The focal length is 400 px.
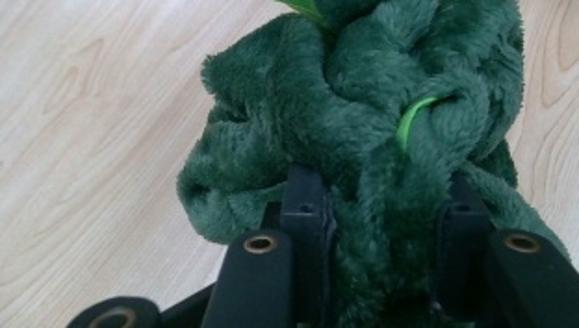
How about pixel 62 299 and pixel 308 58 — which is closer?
pixel 308 58

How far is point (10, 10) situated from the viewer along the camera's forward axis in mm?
298

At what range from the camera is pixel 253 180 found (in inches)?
3.99

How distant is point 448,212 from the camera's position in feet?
0.240

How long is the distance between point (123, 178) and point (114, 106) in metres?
0.049

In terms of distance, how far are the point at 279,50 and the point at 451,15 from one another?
0.132ft

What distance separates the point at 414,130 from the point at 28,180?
0.256 m

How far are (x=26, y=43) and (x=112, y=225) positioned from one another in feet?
0.482

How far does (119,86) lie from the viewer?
0.269m

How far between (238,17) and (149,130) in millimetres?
95

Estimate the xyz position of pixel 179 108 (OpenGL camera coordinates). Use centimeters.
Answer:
(-6.8, 3.5, -25.9)

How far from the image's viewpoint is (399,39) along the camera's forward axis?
0.080m

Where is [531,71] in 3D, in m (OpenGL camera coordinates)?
(0.148, 0.057, -0.232)

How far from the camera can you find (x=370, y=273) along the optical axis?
76mm

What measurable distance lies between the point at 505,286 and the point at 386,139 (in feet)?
0.109

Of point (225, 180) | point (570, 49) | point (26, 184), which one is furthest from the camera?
point (26, 184)

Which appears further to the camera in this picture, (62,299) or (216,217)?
(62,299)

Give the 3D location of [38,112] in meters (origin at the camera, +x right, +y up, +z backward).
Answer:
(-0.160, 0.033, -0.271)

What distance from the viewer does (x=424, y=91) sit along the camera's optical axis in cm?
7.9

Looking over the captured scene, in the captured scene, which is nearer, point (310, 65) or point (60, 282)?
point (310, 65)

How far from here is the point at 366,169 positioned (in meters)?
0.078

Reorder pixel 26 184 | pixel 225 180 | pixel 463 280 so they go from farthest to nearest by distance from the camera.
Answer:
pixel 26 184
pixel 225 180
pixel 463 280

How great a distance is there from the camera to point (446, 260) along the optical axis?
0.074 meters
